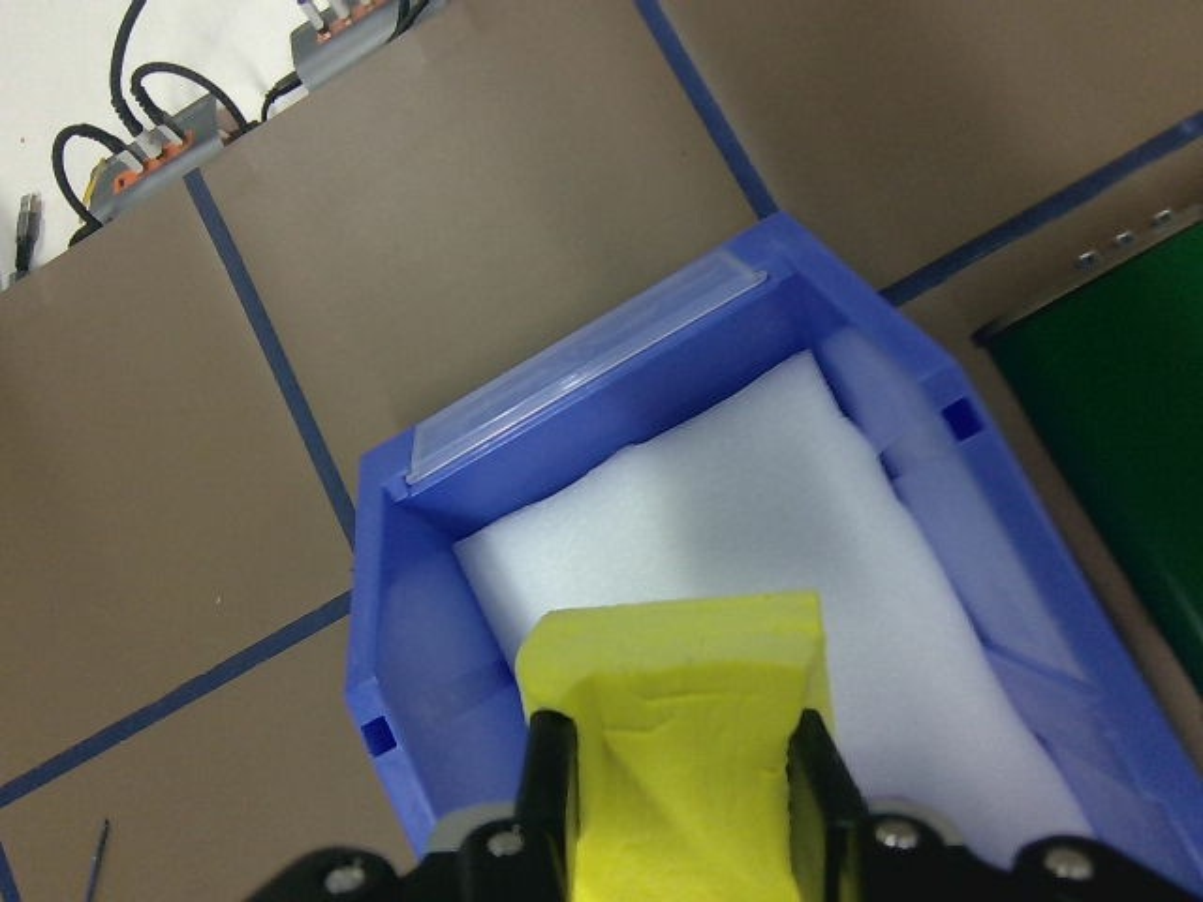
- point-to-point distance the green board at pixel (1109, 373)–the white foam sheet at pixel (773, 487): 0.125 m
